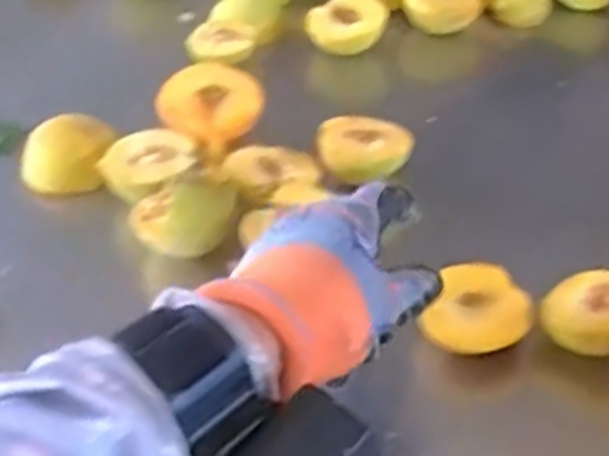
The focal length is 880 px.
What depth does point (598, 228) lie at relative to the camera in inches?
22.49

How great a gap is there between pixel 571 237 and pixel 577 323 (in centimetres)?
12.3

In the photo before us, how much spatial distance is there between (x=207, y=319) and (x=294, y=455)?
0.058 m

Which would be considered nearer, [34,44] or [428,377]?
[428,377]

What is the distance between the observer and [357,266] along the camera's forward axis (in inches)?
14.51

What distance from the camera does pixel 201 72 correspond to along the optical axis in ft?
2.133

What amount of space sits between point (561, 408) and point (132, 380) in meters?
0.264

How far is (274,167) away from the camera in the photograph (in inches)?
22.48

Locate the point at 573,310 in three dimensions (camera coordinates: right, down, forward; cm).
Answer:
(14.5, 4.5, 46.6)

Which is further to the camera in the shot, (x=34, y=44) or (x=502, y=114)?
(x=34, y=44)

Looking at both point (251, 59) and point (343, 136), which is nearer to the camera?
point (343, 136)

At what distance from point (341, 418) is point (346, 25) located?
47.8 cm

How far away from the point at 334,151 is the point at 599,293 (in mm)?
199

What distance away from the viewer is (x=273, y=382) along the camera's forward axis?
1.059ft

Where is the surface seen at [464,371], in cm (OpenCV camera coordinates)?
(8.9, 8.0, 48.5)

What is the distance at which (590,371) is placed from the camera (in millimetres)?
469

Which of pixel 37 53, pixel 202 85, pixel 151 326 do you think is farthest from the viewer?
pixel 37 53

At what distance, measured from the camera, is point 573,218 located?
0.578 metres

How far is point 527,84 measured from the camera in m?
0.666

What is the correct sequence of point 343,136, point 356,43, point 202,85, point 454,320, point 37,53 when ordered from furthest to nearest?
point 37,53, point 356,43, point 202,85, point 343,136, point 454,320

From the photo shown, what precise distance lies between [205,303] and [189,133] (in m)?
0.308

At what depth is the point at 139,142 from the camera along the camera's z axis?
0.589 metres

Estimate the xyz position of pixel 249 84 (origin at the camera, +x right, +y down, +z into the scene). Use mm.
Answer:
(-40, -105, 645)
